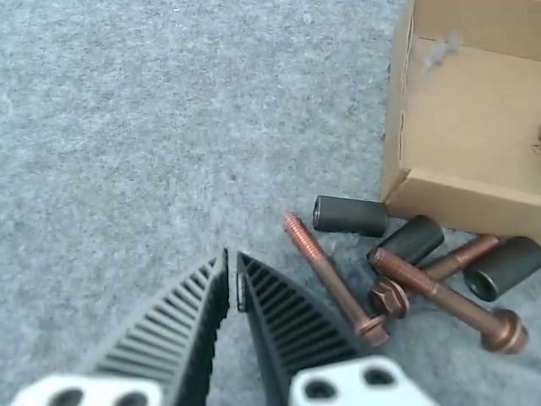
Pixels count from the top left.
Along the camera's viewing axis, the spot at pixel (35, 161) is 20.7 cm out.
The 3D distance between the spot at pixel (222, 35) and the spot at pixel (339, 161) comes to 12.1 cm.
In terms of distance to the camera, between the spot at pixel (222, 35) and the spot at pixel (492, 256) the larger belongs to the spot at pixel (222, 35).
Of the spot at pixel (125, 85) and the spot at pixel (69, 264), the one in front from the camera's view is the spot at pixel (69, 264).
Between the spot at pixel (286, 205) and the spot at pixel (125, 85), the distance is 12.8 cm.
